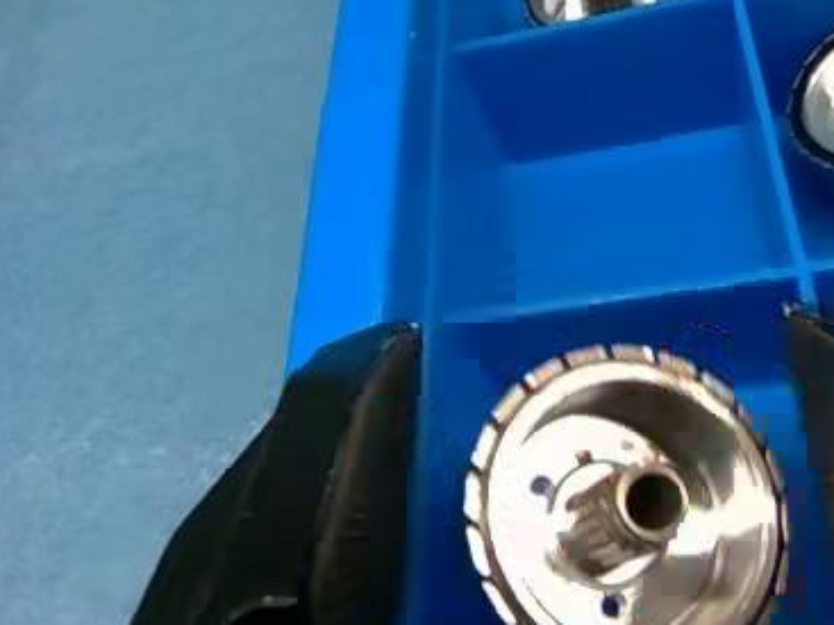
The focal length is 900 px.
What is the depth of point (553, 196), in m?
0.18
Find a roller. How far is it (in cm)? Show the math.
Pixel: (626, 514)
Endpoints: (466, 521), (787, 521)
Size in the image = 787 − 466 = 321 px
Physical size ≈ 3.8 cm
Distance from the camera = focal length × physical size / size in the image = 900 × 3.8 / 321 = 10.7 cm
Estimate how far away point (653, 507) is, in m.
0.11
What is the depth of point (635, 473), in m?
0.11
